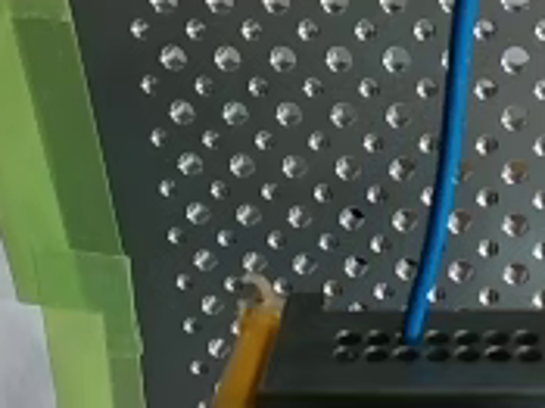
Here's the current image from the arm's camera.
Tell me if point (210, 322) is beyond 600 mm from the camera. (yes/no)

No.

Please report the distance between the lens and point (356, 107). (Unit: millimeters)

325 mm.

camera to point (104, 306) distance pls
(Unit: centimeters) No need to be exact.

40 cm.

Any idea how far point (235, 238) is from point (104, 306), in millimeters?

69 mm.

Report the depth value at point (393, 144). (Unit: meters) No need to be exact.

0.33 m.

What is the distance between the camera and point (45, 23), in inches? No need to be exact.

14 in.

